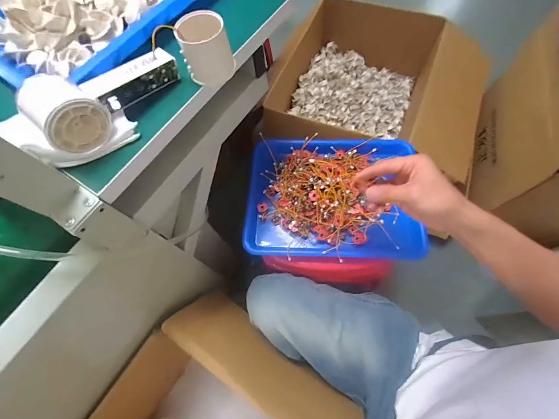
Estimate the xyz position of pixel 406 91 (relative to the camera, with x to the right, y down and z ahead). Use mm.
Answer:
(499, -464, 1080)

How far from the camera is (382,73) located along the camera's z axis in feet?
3.591

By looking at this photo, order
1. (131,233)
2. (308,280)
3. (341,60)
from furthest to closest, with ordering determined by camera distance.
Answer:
(341,60) → (308,280) → (131,233)

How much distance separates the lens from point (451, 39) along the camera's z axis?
0.856 meters

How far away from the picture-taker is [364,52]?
50.75 inches

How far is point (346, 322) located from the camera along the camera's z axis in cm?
50.0

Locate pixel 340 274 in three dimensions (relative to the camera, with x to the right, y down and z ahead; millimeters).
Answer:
(121, 129, 544)

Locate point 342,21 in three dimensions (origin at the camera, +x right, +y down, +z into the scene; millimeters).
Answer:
(292, -870, 1269)

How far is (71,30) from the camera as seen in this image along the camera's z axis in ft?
1.086

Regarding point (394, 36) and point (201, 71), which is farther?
point (394, 36)

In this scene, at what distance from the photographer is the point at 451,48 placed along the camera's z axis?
34.04 inches

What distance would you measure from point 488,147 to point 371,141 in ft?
1.688

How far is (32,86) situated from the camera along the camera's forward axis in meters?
0.252

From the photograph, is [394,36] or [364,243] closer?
[364,243]

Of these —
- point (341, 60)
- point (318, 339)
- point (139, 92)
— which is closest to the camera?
point (139, 92)

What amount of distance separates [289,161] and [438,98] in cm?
72.6

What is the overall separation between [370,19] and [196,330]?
134.1cm

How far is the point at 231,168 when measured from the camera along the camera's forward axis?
793 mm

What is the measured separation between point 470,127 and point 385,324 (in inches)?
29.24

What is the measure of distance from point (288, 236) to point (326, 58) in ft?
2.683

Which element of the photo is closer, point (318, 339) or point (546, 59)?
point (318, 339)

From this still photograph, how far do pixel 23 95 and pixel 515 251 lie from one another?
54.0 cm

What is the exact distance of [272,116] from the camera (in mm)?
772
